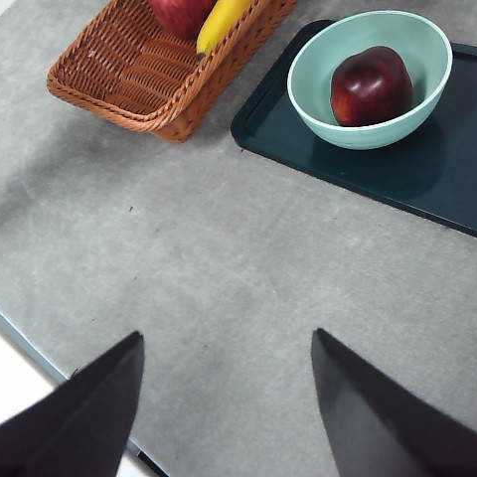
- closer_to_gripper the yellow banana vs the teal bowl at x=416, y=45: The teal bowl.
- fingertip-to-red-orange apple lateral offset: 4.8 centimeters to the left.
- lateral and vertical TCP move to the dark maroon plum: 11.0 centimeters to the right / 5.5 centimeters up.
- move to the dark tray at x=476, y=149 in tool frame: 19.0 centimeters to the right / 1.1 centimeters up / 23.8 centimeters forward.
- depth to the dark maroon plum: 33.9 centimeters.
- tool tip to the red-orange apple along axis: 42.8 centimeters.
